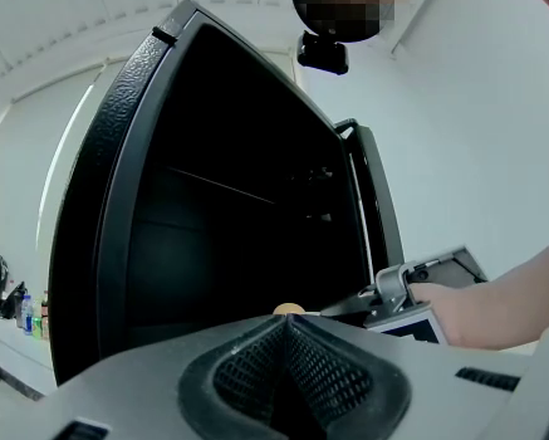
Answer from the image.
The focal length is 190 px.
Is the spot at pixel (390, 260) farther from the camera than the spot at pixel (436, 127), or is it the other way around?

the spot at pixel (436, 127)

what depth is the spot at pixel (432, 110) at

roughly 1.116 metres

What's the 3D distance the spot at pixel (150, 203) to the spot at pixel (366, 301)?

roughly 0.455 metres

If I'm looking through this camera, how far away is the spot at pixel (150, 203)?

roughly 0.390 metres

